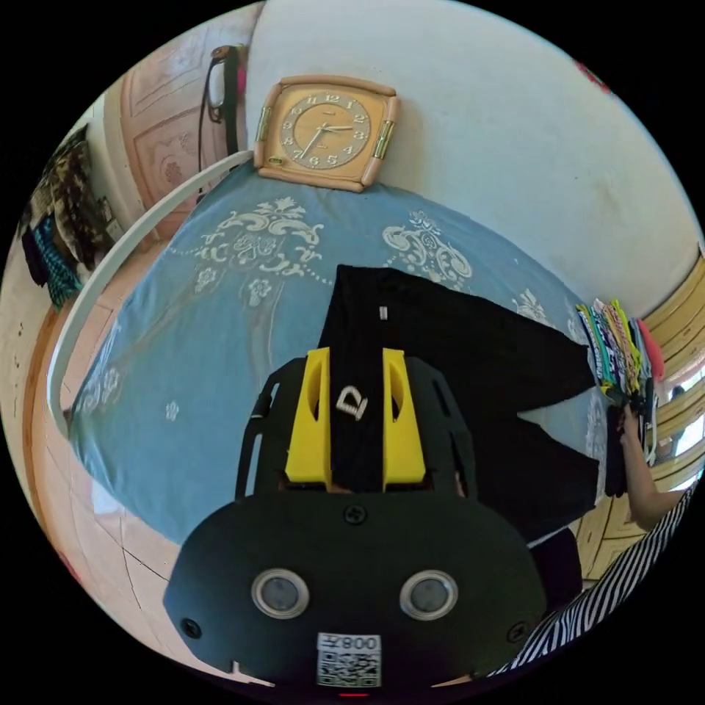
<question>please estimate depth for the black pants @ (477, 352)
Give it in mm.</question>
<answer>The depth is 349 mm.</answer>
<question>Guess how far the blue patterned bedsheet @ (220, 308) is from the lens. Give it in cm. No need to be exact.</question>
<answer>The depth is 30 cm.</answer>
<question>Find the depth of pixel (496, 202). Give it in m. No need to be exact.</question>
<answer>Somewhere near 0.53 m.</answer>
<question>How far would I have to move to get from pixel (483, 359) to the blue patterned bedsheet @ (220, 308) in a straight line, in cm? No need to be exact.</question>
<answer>I get 48 cm.</answer>
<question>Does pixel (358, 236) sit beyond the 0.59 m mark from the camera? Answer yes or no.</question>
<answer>no</answer>
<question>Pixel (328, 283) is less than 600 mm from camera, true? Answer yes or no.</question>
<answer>yes</answer>
